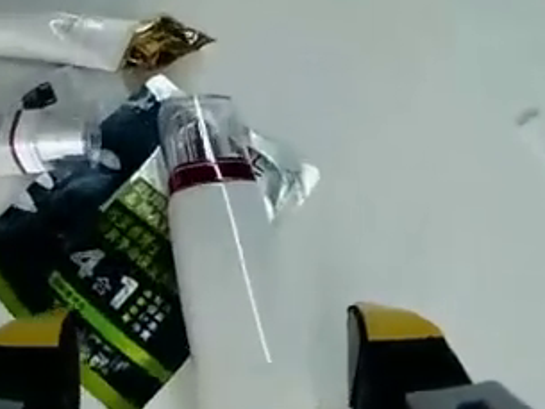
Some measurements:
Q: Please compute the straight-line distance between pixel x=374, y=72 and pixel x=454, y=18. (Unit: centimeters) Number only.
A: 18.7
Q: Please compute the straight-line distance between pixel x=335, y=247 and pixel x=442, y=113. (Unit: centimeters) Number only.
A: 14.9
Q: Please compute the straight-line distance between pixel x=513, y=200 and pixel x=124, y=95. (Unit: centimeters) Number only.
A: 27.6
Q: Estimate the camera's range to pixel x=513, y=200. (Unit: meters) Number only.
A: 0.234
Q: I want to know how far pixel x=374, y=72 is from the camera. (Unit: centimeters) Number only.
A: 26.6
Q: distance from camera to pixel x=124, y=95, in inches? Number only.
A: 8.1
